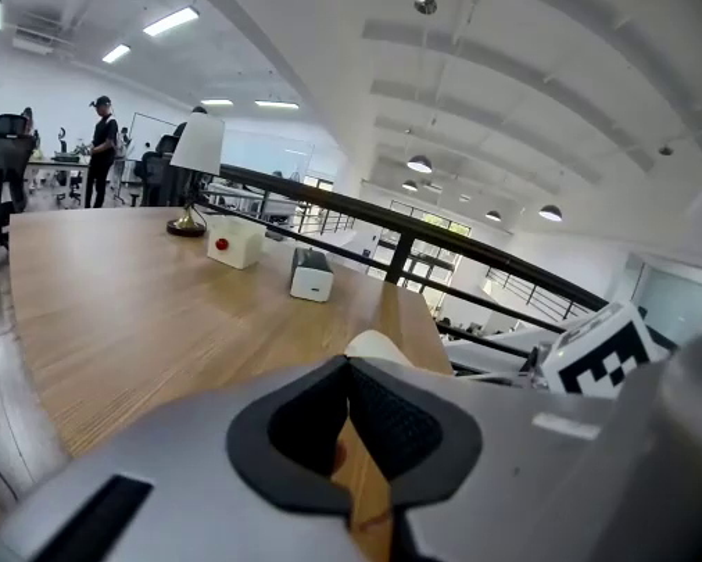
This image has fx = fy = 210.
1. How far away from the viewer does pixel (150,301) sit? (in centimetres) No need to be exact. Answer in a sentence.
The depth of pixel (150,301) is 26 cm.
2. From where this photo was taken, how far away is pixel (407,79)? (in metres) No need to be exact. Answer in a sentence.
In this image, the depth of pixel (407,79) is roughly 2.67 m.
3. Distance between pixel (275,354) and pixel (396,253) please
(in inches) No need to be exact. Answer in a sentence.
Pixel (275,354) and pixel (396,253) sit about 27 in from each other.
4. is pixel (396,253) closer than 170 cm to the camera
Yep.
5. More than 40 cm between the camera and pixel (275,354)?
Nope.
